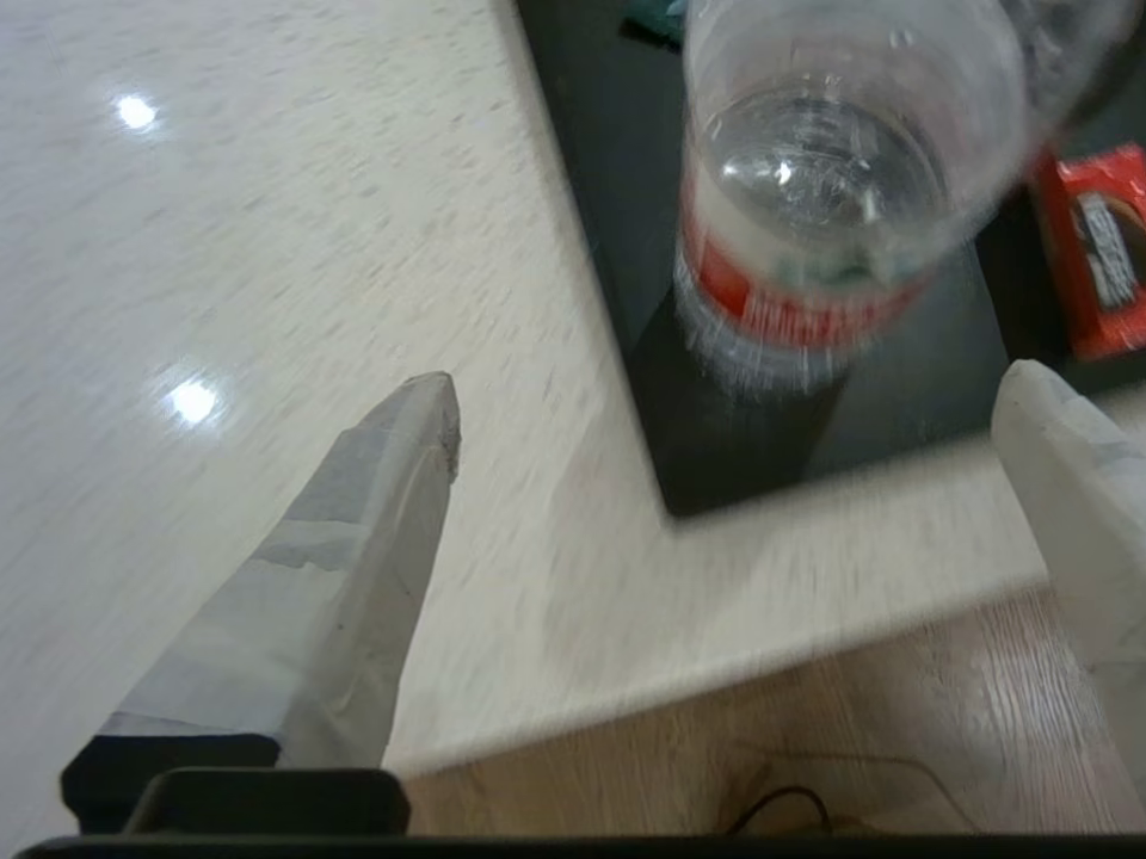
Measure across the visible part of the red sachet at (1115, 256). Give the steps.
Real span ~ 6.4 cm
Endpoints: (1089, 158), (1140, 347)
Span in pixels = sqrt((1140 - 1089)**2 + (347 - 158)**2) = 196 px
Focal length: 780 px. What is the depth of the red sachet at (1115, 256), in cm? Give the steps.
Depth = focal length * real span / span in pixels = 780 * 6.4 / 196 = 25.5 cm
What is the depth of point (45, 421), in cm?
27.1
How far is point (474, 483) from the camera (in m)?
0.265
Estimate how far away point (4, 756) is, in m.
0.248
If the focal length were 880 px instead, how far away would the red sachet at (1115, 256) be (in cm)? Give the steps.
Depth = focal length * real span / span in pixels = 880 * 6.4 / 196 = 28.7 cm
